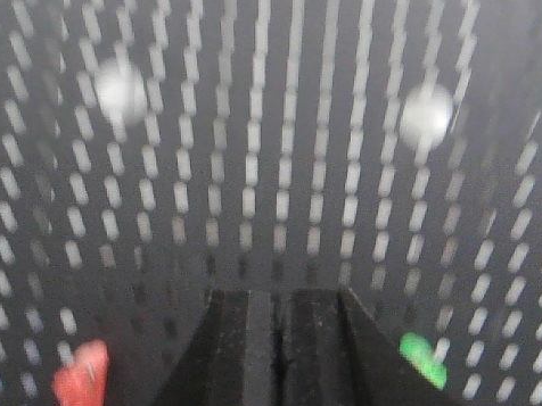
<question>Tell me the distance between the camera and pixel (x=306, y=383). Report lengths in centimeters.</question>
<answer>Approximately 8.5 centimetres.</answer>
<question>What is the distance between the camera and pixel (x=430, y=76)? Report lengths in centimeters.</question>
<answer>Approximately 26.1 centimetres.</answer>
<question>How far does the camera sit from pixel (x=440, y=284)? Report lengths in centimeters.</question>
<answer>Approximately 26.5 centimetres.</answer>
<question>How far off is pixel (x=540, y=306) from whoever took this picture? Report lengths in centimeters.</question>
<answer>Approximately 26.6 centimetres.</answer>
<question>What's the distance to pixel (x=397, y=125) from the camera position? Report lengths in centimeters.</question>
<answer>Approximately 26.2 centimetres.</answer>
<question>What's the straight distance from pixel (x=383, y=210) over to pixel (x=440, y=284)? Report lengths in centimeters.</question>
<answer>Approximately 4.3 centimetres.</answer>
